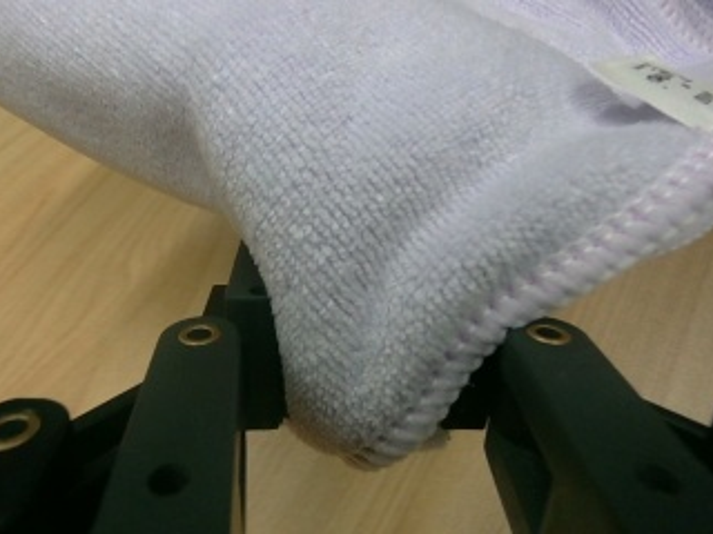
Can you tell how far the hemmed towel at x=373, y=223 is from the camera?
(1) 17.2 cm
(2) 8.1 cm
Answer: (2)
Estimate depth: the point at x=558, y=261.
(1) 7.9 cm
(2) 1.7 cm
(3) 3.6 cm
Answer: (1)
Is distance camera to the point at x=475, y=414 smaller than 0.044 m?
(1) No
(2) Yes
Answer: (1)
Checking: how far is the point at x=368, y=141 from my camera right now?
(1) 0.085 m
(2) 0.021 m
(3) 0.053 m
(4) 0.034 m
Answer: (1)
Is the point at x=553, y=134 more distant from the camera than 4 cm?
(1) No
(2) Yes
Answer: (2)
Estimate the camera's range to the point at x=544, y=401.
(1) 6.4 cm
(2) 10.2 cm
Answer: (1)
